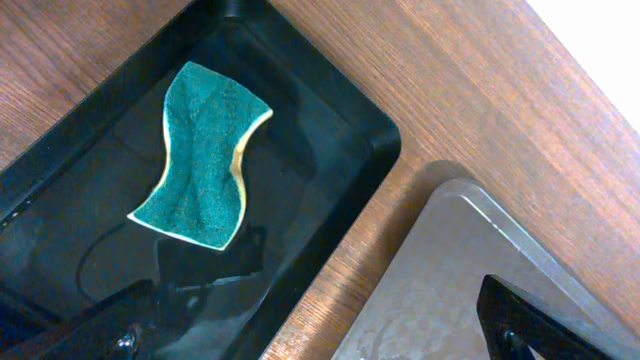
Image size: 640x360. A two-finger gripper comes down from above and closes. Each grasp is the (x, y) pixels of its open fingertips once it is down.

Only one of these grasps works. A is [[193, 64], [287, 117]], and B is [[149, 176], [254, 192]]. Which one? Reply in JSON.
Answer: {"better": "B", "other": "off_balance"}

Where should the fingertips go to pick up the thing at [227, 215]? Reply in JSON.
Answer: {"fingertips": [[148, 144], [256, 175]]}

